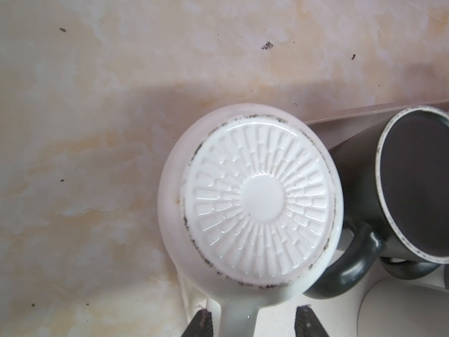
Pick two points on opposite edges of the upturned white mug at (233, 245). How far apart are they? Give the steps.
True span ~ 8.2 cm
Endpoints: (175, 265), (343, 209)
Span in pixels = sqrt((343 - 175)**2 + (265 - 209)**2) = 177 px
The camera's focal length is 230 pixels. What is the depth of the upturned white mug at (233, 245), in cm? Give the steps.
Depth = focal length * true span / span in pixels = 230 * 8.2 / 177 = 10.7 cm
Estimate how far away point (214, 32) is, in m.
0.211
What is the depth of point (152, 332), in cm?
16.5
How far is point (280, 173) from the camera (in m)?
0.111
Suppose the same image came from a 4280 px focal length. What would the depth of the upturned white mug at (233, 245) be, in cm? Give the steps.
Depth = focal length * true span / span in pixels = 4280 * 8.2 / 177 = 198.3 cm
